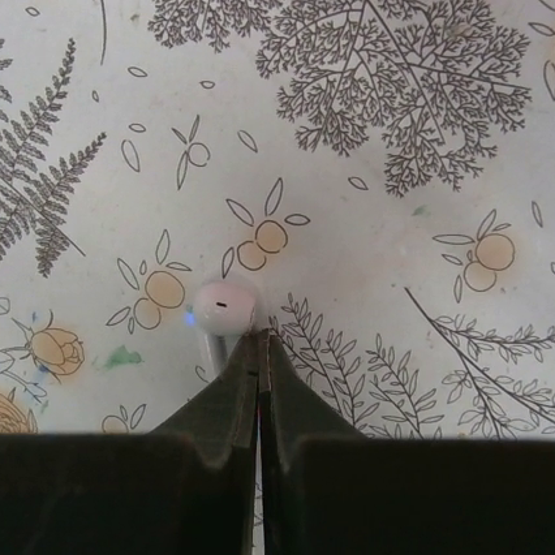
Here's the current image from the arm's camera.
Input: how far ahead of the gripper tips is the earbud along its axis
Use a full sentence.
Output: In the gripper's forward direction, the gap from the tips to the earbud measures 0.8 cm.
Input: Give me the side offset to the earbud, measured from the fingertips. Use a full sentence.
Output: The sideways correction needed to align the end effector with the earbud is 1.0 cm to the left.
